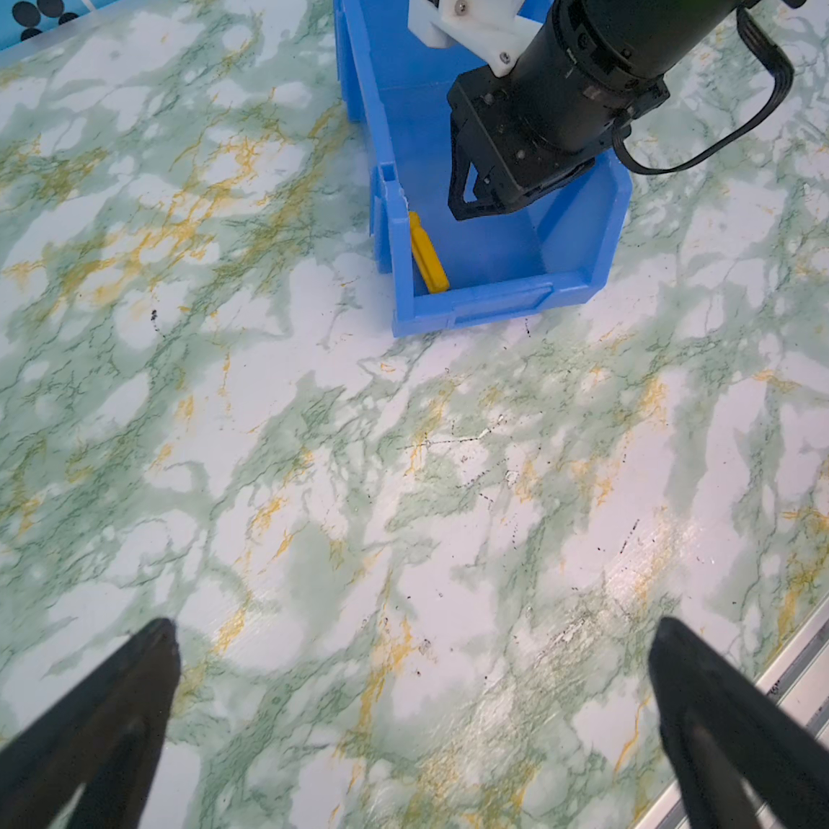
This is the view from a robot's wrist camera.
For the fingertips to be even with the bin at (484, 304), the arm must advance 25.4cm.
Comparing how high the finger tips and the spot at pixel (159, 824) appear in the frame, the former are higher.
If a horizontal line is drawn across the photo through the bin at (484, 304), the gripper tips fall below it.
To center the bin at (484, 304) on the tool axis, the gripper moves 5.7cm right and 2.5cm down.
